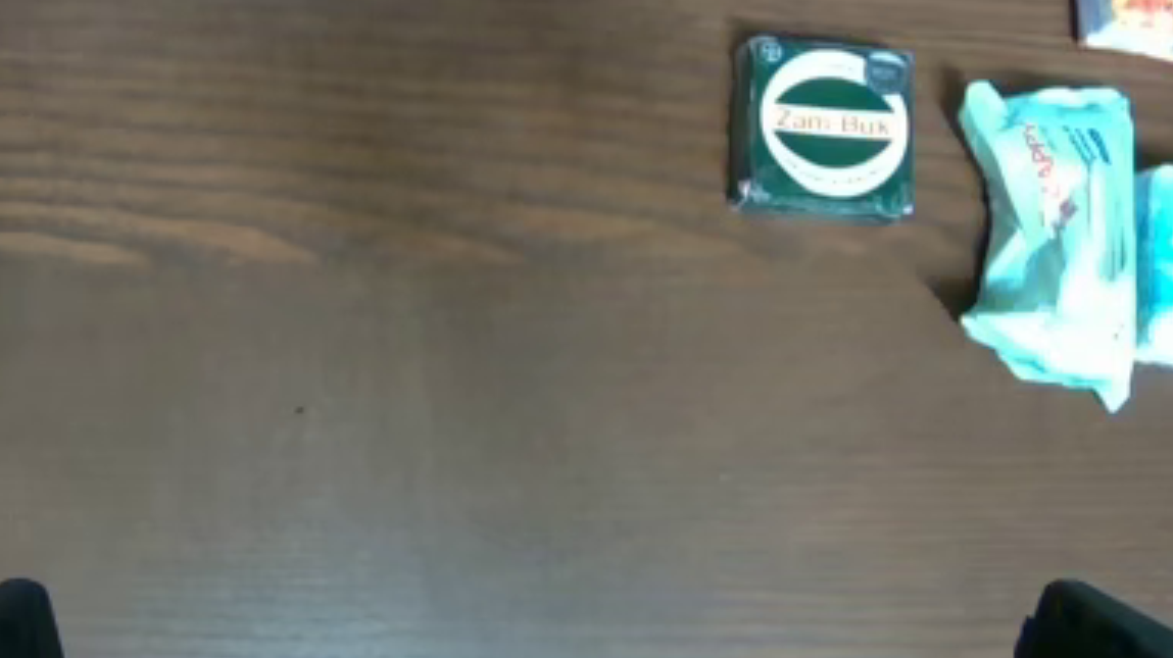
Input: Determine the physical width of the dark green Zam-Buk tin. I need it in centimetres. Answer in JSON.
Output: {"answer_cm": 6.4}
